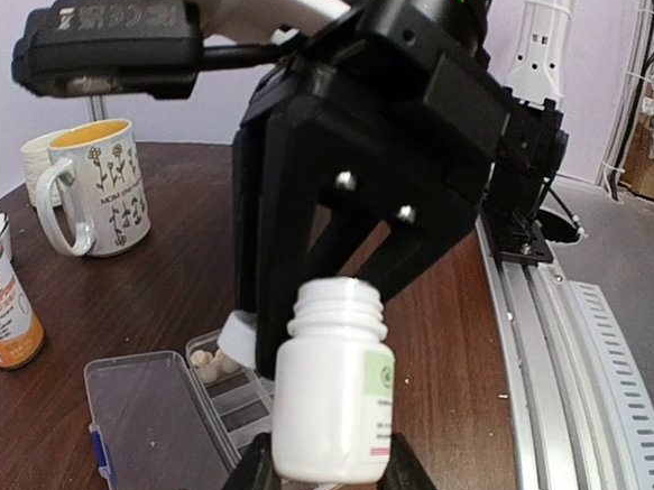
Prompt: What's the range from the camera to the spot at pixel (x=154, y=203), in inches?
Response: 17.1

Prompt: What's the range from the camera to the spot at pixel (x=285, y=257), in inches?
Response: 3.8

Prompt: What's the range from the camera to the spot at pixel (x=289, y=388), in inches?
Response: 3.2

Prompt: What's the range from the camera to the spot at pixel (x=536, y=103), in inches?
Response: 12.7

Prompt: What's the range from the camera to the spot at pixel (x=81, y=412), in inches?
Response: 7.6

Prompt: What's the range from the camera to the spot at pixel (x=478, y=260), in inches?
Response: 14.0

